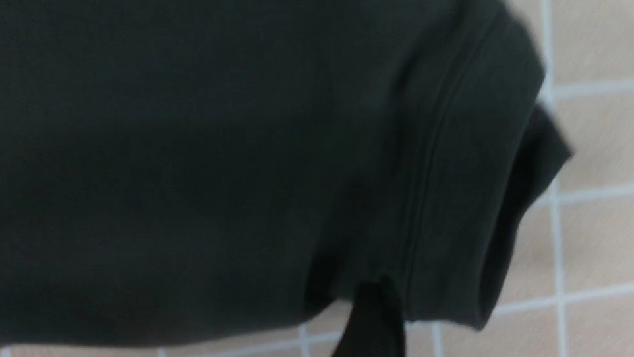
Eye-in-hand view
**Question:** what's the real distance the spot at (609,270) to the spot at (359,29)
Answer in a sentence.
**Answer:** The spot at (609,270) and the spot at (359,29) sit about 12.5 cm from each other.

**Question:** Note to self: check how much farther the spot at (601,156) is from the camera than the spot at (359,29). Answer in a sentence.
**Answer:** The extra depth of the spot at (601,156) over the spot at (359,29) is 2.8 cm.

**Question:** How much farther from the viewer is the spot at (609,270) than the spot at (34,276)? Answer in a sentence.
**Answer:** The spot at (609,270) is farther from the camera than the spot at (34,276) by 3.5 cm.

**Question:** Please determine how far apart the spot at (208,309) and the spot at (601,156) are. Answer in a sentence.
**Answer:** Going straight from the spot at (208,309) to the spot at (601,156) covers 13.8 cm.

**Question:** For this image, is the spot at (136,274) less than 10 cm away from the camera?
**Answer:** no

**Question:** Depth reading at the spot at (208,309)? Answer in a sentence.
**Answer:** The depth at the spot at (208,309) is 18.5 cm.

